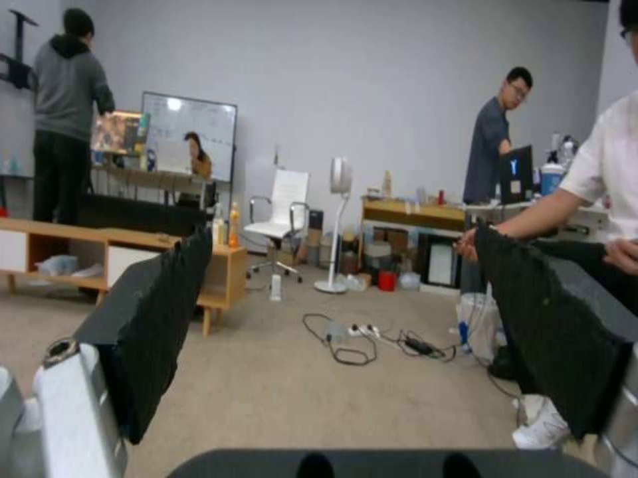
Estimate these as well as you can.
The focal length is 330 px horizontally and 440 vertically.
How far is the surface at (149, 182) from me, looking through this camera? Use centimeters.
332.6

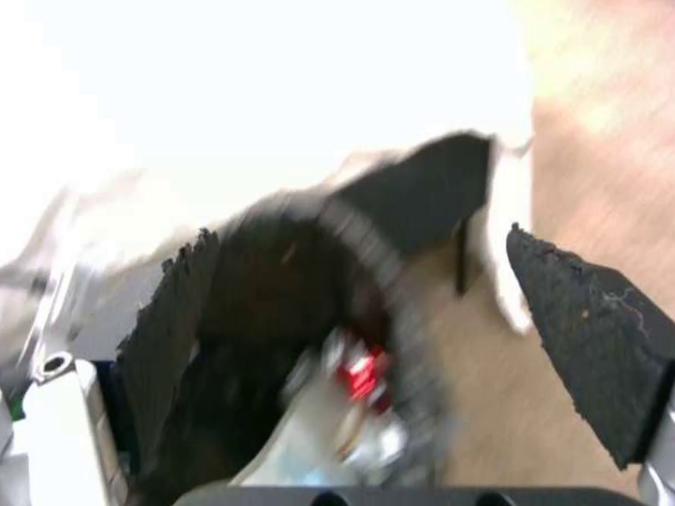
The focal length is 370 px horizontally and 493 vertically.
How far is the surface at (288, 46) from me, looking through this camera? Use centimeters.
47.6

